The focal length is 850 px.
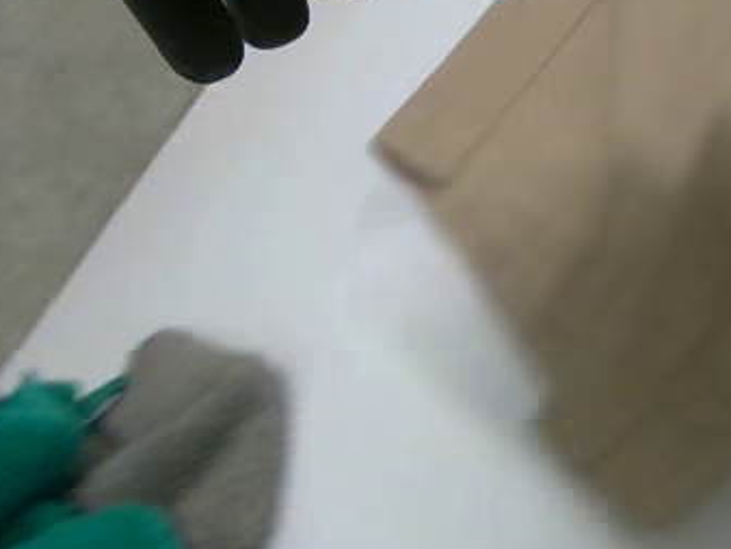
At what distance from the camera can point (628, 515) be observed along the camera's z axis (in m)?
0.233

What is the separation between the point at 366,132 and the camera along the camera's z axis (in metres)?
0.458

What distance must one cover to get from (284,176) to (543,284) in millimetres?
243

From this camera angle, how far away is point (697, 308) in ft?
0.809

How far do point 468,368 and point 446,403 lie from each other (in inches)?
0.56

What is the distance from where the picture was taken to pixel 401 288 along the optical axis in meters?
0.358

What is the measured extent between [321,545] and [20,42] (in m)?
0.490

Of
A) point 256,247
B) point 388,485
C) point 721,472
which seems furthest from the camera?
point 256,247

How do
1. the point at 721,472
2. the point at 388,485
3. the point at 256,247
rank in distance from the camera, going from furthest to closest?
the point at 256,247 > the point at 388,485 > the point at 721,472

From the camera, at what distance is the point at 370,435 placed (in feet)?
1.058

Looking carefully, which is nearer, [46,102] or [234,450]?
[234,450]

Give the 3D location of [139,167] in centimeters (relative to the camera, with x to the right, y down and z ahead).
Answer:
(-18.4, -8.9, 71.9)

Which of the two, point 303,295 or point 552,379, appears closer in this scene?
point 552,379

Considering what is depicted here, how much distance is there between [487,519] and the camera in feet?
0.868

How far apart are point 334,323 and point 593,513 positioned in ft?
0.542

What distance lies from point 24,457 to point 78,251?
0.397 m

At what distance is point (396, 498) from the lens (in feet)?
0.971

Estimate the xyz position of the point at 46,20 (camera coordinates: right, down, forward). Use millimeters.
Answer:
(-237, -191, 650)

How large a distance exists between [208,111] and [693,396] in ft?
1.706

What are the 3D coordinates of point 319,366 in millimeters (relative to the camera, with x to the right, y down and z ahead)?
(-19, 38, 369)

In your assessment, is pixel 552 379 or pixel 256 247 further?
pixel 256 247

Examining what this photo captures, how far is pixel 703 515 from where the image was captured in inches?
8.58

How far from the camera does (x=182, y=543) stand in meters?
0.332
